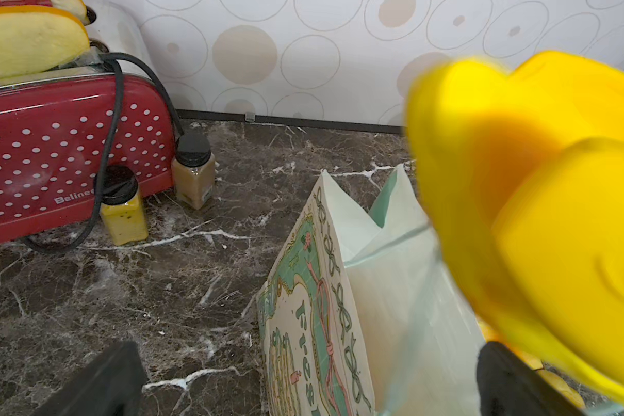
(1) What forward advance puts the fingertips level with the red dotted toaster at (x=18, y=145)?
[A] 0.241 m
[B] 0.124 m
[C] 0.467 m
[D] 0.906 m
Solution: [A] 0.241 m
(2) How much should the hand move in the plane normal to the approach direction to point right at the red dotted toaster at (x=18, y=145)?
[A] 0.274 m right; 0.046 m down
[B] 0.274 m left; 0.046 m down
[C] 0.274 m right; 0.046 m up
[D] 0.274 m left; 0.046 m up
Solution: [B] 0.274 m left; 0.046 m down
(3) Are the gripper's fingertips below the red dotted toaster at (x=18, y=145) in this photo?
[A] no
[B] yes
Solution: [B] yes
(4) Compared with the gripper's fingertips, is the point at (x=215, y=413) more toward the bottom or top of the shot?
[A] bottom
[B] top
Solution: [A] bottom
